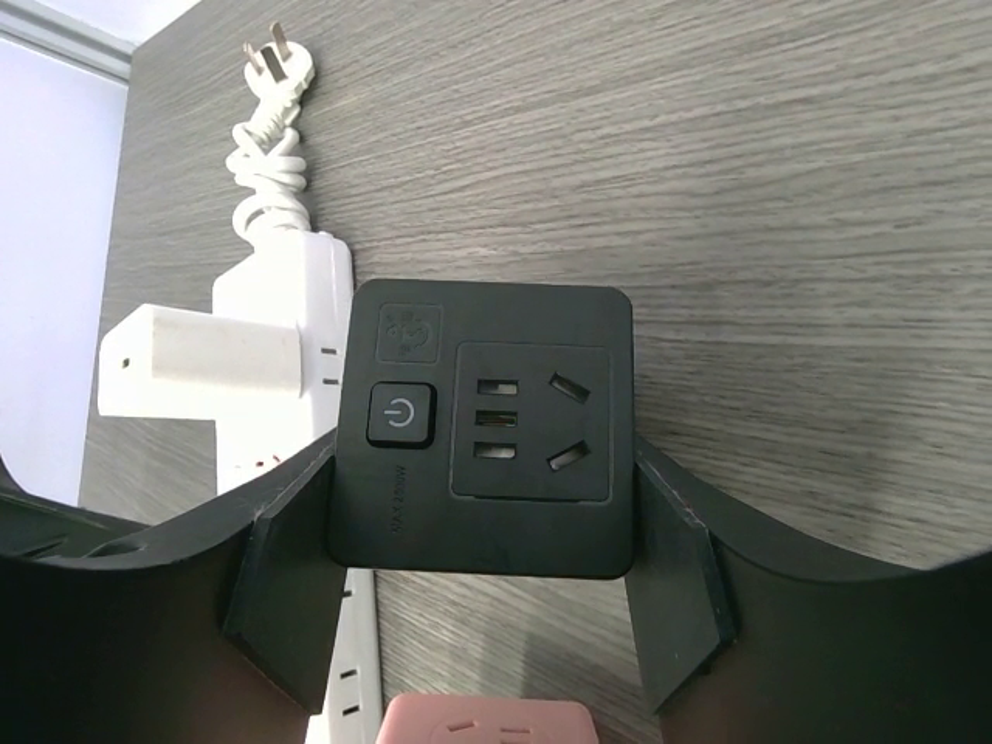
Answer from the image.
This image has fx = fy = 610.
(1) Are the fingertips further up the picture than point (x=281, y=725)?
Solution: Yes.
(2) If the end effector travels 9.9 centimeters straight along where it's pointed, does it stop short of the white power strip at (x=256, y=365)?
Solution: No.
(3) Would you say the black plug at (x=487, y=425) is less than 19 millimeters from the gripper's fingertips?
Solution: No.
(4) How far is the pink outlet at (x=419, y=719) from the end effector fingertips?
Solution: Roughly 80 millimeters.
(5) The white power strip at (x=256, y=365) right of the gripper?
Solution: No.
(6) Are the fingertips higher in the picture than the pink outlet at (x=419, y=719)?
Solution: Yes.
